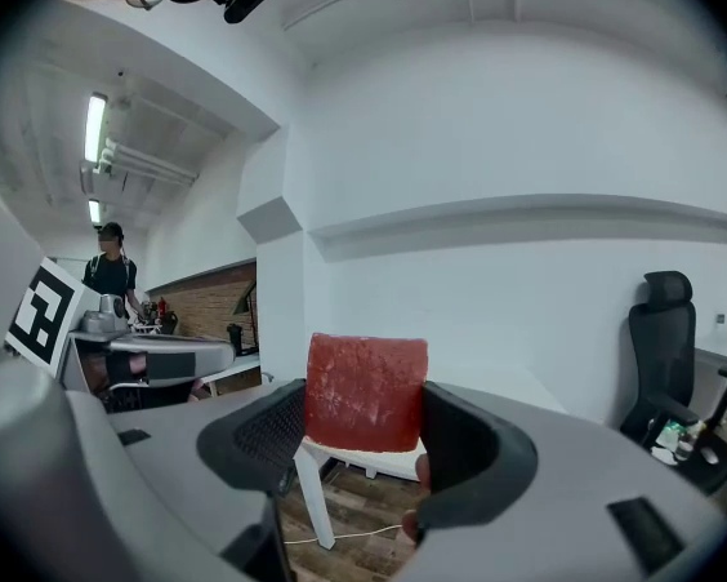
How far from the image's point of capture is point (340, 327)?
1.060m

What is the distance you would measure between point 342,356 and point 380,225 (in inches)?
36.12

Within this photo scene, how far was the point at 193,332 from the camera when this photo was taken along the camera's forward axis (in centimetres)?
190.7

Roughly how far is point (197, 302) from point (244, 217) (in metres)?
1.599

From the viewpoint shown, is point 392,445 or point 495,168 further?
point 495,168

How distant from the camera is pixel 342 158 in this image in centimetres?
89.4

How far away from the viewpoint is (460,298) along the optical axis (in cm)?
80.5

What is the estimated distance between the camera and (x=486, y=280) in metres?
0.758

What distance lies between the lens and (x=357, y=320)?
1.017 metres

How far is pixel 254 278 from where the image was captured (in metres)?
1.383

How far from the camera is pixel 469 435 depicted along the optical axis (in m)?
0.064

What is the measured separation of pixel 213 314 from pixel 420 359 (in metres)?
2.195

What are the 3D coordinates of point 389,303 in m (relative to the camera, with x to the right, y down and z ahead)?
(0.129, 0.064, 0.944)

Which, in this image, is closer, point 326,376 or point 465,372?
point 326,376

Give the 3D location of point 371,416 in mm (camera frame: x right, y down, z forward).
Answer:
(4, 68, 95)

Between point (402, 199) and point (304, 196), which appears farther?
point (304, 196)

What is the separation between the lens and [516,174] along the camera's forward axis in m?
0.568

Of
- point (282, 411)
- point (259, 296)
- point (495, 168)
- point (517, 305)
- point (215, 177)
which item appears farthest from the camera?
point (215, 177)

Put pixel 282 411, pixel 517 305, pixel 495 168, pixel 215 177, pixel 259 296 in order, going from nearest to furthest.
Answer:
1. pixel 282 411
2. pixel 495 168
3. pixel 517 305
4. pixel 259 296
5. pixel 215 177

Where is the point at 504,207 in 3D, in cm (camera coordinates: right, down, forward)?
(61.0, -36.0, 68.7)

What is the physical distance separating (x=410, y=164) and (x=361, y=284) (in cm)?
62.2

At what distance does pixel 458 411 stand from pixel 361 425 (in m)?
0.052

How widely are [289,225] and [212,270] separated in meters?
1.174
